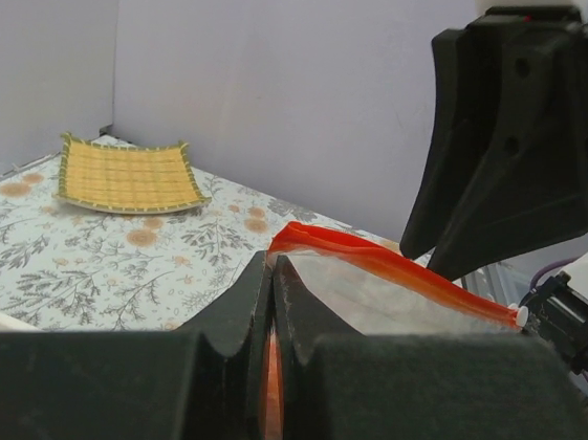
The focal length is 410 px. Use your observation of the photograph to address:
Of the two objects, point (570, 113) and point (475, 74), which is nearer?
point (570, 113)

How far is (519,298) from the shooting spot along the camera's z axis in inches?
27.26

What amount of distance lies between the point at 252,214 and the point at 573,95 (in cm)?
55.6

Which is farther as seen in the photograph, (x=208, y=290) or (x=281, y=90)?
(x=281, y=90)

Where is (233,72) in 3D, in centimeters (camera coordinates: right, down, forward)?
(-10.9, -26.3, 72.4)

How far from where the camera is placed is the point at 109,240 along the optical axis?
1.748ft

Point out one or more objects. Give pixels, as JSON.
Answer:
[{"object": "strip", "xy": [389, 262]}]

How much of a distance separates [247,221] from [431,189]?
0.464 metres

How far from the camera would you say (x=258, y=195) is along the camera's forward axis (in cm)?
74.7

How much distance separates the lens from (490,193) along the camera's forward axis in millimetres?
189

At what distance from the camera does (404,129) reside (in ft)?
2.282

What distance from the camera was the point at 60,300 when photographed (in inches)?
16.94

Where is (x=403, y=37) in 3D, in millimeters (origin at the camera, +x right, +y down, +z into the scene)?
(168, -283, 634)

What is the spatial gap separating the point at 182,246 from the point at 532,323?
0.437 metres

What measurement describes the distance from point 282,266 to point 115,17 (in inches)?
30.72

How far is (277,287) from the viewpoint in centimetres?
10.7

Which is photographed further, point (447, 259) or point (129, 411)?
point (447, 259)

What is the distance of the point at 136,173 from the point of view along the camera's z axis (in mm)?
685
